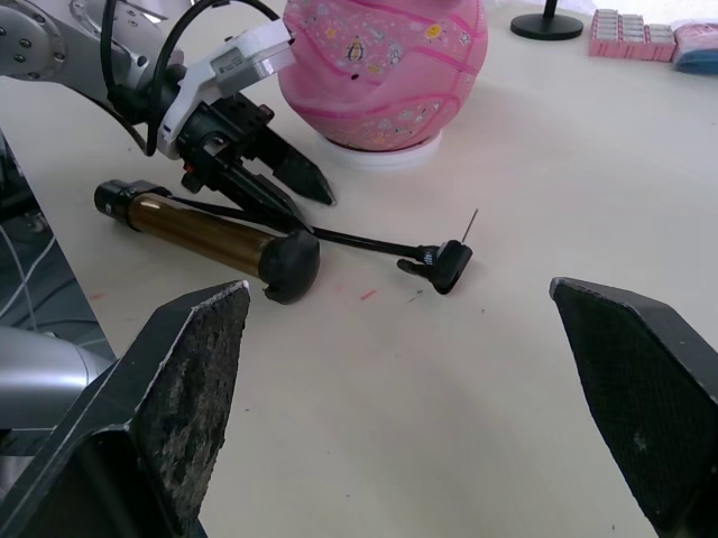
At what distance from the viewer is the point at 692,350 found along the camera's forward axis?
6.5cm

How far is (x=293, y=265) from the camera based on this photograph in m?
0.257

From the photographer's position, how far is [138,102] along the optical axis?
0.915ft

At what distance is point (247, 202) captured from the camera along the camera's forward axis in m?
0.303

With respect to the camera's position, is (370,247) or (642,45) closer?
(370,247)

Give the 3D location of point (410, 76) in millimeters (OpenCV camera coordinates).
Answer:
(35, -132, 306)

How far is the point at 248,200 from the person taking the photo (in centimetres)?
30.0

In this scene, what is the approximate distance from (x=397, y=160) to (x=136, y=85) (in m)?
0.201

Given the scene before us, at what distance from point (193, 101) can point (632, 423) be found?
27.6 centimetres

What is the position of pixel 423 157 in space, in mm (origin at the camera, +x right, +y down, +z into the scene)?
(56, -94, 384)

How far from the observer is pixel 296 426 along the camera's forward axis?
0.218 metres

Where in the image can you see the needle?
[468, 229]

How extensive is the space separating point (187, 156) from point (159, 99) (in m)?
0.038

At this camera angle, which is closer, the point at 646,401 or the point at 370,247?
the point at 646,401

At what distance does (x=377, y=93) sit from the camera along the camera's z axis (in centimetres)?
31.0

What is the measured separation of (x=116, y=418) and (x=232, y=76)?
24.4cm

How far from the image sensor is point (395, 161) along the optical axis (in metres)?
0.374

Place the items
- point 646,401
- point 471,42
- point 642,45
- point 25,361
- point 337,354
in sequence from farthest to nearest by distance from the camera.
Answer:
point 642,45 > point 25,361 > point 471,42 > point 337,354 > point 646,401
